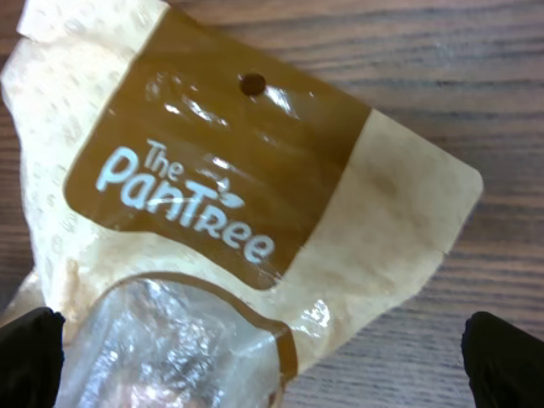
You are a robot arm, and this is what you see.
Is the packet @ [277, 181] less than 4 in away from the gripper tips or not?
yep

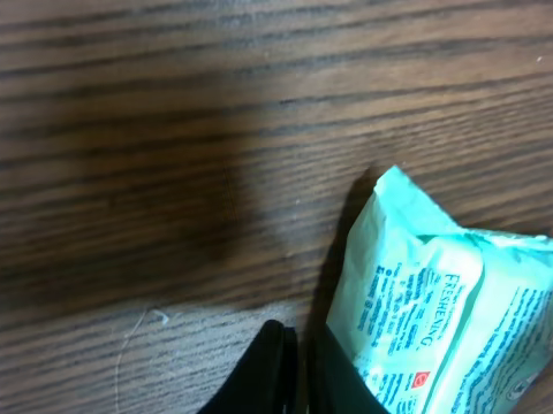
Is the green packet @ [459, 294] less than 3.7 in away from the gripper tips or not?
yep

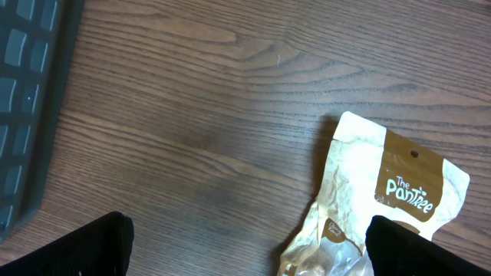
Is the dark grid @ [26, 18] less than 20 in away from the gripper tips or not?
yep

